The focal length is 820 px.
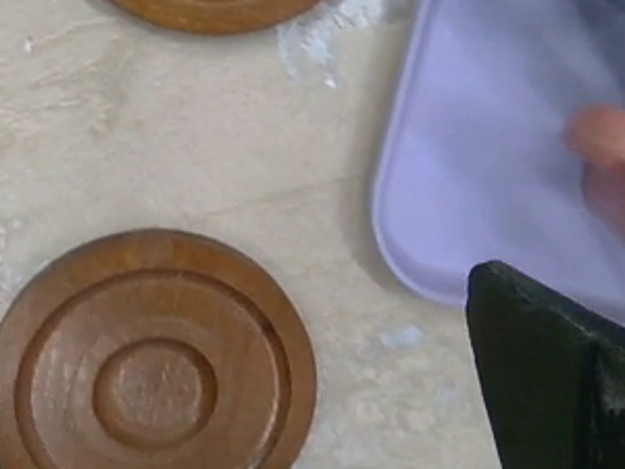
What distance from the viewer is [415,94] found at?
268mm

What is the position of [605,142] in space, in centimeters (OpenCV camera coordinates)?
(7.6, -2.4, 22.1)

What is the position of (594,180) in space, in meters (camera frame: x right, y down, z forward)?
(0.093, -0.018, 0.281)

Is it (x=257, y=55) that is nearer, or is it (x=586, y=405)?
(x=586, y=405)

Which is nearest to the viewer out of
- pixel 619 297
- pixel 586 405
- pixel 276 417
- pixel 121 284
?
pixel 586 405

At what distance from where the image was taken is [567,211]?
0.963 feet

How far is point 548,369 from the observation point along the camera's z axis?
117mm

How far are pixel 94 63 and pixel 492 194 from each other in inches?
5.48

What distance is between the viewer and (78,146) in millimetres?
248

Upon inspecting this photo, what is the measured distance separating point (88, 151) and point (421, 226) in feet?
0.372

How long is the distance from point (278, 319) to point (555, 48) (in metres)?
0.128

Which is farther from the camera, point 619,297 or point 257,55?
point 619,297

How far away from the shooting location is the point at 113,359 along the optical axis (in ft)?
0.861

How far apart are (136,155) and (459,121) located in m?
0.106

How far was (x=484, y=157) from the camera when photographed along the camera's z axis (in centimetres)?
28.0

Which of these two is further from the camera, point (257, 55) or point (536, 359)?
point (257, 55)

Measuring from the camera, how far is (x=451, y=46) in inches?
10.50

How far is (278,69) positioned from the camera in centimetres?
25.8

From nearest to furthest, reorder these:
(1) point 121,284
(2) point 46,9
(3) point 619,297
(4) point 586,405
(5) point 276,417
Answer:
(4) point 586,405
(2) point 46,9
(1) point 121,284
(5) point 276,417
(3) point 619,297

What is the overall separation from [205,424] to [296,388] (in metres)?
0.033

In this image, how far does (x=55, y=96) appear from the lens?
0.242 metres

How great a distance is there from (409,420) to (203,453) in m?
0.077

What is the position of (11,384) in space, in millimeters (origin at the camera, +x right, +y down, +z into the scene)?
(-95, 47, 253)
